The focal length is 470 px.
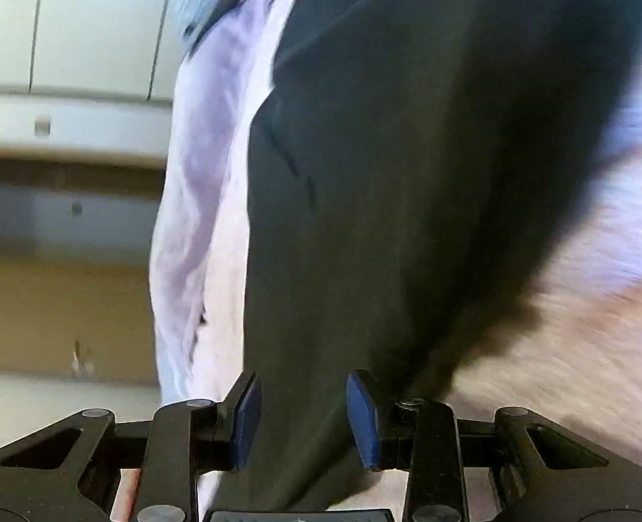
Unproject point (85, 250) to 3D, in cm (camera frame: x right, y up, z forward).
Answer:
(-138.6, 6.3, 248.1)

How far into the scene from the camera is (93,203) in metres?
2.332

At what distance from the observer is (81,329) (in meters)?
2.099

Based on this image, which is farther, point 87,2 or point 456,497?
point 87,2

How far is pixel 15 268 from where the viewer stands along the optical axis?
220.4 centimetres

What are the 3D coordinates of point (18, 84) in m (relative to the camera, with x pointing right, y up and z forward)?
(-1.413, 0.842, 1.730)

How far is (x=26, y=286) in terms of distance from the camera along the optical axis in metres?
2.146

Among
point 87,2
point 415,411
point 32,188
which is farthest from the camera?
point 32,188

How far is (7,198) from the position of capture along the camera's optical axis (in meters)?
2.152

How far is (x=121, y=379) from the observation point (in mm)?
1995

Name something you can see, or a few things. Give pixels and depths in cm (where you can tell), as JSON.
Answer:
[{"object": "trousers", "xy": [425, 117]}, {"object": "doorway", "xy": [36, 236], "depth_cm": 233.3}]

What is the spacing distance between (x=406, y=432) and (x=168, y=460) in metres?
0.048

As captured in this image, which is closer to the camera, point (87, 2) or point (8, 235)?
point (87, 2)

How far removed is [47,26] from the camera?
5.425 feet

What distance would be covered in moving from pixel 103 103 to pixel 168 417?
2.232 m

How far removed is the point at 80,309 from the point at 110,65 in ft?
4.073

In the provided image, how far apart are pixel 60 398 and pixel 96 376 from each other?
0.692 feet

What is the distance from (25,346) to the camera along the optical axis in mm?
1909
